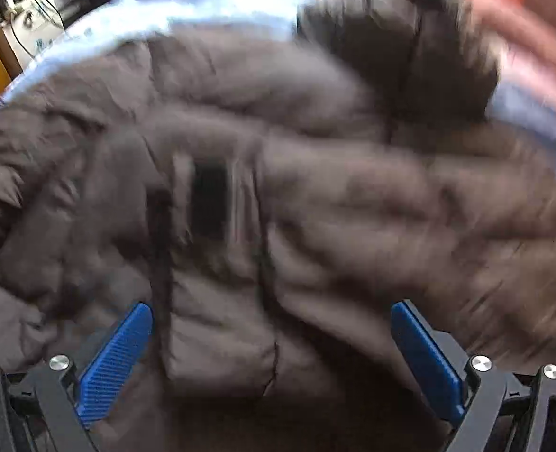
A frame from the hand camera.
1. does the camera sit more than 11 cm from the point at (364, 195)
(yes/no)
Yes
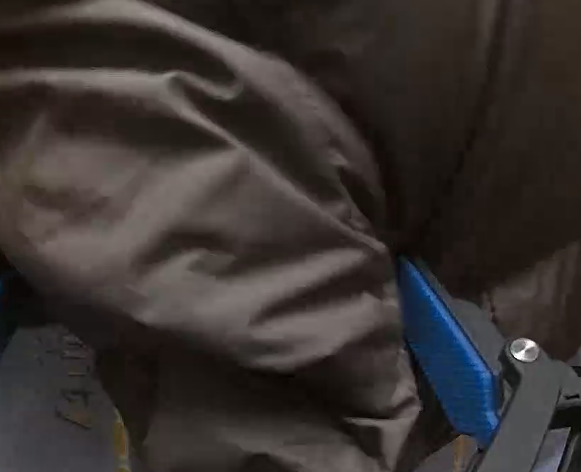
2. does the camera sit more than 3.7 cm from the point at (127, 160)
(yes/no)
Yes
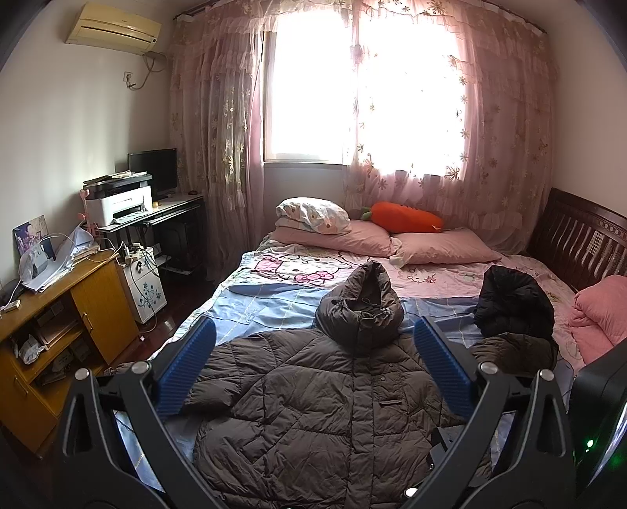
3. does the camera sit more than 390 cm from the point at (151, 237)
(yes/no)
No
